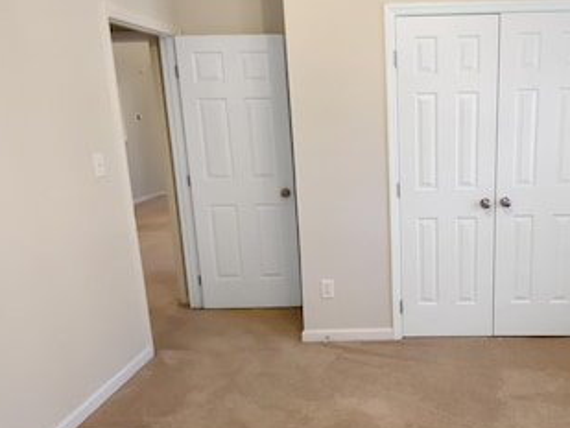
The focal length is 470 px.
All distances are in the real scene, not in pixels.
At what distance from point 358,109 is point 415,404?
66.9 inches

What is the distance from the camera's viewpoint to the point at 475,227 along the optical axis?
2737 millimetres

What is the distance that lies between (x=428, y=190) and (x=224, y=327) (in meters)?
1.80

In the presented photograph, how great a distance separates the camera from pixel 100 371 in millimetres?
2830

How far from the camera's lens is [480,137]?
2.62 m

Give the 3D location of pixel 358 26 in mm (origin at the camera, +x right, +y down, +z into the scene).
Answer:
(454, -1084, 2687)

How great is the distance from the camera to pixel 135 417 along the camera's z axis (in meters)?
2.63

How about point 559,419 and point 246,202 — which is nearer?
point 559,419

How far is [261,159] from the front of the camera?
3602mm

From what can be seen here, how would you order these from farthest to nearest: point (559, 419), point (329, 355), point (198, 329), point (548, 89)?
point (198, 329) > point (329, 355) > point (548, 89) > point (559, 419)

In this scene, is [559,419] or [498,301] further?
[498,301]

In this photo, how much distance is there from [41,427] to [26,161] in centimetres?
119

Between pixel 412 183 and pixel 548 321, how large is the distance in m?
1.29

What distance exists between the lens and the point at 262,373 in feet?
9.42

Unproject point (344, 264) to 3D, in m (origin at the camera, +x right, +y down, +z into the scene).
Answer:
(0.41, 0.33, 3.01)

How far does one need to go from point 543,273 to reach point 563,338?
462mm

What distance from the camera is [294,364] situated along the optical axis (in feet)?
9.55

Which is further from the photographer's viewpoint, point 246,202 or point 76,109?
point 246,202

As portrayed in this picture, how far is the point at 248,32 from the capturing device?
3479 millimetres

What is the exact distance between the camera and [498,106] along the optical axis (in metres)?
2.55

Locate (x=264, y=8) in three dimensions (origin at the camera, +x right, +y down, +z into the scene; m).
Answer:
(-0.09, -1.43, 3.41)

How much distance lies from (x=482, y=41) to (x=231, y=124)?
6.13 feet

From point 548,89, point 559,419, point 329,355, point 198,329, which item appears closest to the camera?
point 559,419
